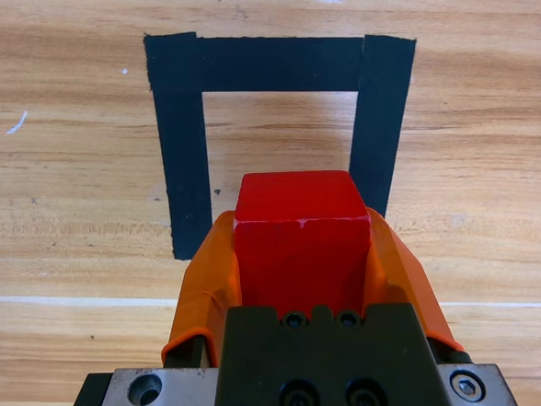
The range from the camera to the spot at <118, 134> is 15.3 cm.
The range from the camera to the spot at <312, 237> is 10.7 cm.
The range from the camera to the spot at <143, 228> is 17.5 cm.
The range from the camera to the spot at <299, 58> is 13.8 cm.
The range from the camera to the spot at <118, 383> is 7.7 cm.
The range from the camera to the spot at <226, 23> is 13.3 cm.
